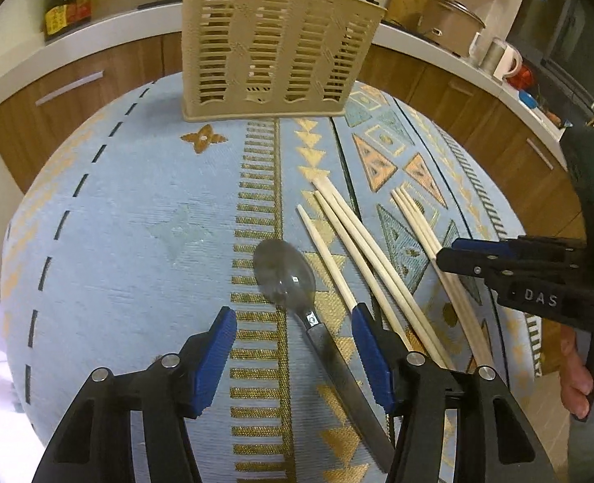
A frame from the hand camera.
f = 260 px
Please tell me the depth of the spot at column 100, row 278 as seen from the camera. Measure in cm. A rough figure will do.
12 cm

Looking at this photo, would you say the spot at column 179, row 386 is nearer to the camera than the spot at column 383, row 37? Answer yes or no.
Yes

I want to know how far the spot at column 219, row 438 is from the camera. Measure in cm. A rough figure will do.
10 cm

